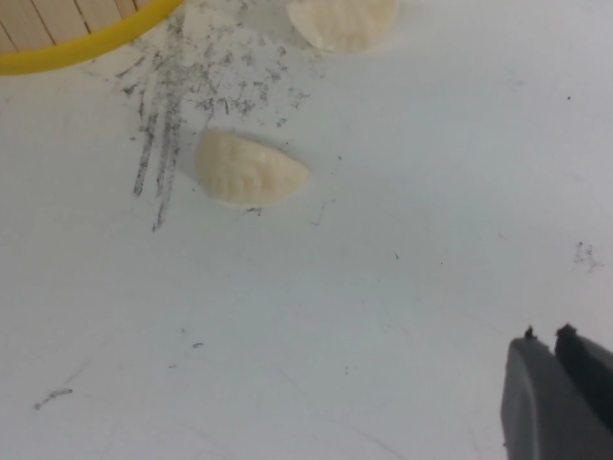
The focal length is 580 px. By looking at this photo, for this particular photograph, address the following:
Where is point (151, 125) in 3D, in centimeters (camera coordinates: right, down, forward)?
(-8.2, -5.5, 31.1)

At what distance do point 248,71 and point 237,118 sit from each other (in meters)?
0.03

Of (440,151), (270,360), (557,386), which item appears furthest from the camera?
(440,151)

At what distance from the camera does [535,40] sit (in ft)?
1.07

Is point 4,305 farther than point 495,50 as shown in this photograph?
No

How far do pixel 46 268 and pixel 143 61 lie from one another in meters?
0.13

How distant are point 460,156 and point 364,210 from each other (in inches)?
2.33

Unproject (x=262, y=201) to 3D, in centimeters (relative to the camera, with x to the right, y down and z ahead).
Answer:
(-2.2, -1.4, 29.1)

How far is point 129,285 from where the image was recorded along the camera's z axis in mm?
276

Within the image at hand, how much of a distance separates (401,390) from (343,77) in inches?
6.68

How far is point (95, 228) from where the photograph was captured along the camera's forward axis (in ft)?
0.95

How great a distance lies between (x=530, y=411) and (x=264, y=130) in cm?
24.2

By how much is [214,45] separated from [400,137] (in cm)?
11.8

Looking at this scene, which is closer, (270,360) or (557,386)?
(557,386)

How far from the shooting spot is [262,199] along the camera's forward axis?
290 millimetres

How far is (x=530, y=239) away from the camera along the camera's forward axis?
28.0 centimetres

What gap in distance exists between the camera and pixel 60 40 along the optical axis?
0.30m

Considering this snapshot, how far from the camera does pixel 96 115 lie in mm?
314

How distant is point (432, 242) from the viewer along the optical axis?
0.921 ft

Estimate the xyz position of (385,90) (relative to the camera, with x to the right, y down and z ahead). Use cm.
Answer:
(4.3, -7.6, 31.6)

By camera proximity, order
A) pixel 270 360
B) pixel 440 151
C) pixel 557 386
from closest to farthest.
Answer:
1. pixel 557 386
2. pixel 270 360
3. pixel 440 151

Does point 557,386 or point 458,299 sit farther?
point 458,299

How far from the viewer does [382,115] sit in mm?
310
